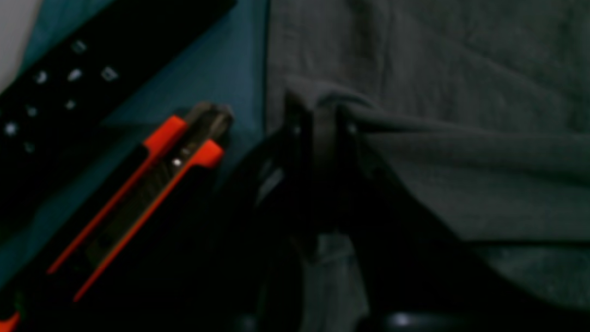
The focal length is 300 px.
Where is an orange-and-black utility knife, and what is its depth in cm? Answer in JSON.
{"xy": [144, 192], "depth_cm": 12.3}
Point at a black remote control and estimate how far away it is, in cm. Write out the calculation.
Pixel: (73, 89)
Opposite edges: (48, 51), (109, 112)
Span in the image = √((109 - 48)² + (112 - 51)²) = 86 px
Actual span ≈ 3.9 cm
Depth = focal length · actual span / span in the image = 300 · 3.9 / 86 = 13.6 cm
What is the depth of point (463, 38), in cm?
16.1
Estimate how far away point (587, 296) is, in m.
0.143
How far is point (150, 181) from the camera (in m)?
0.124
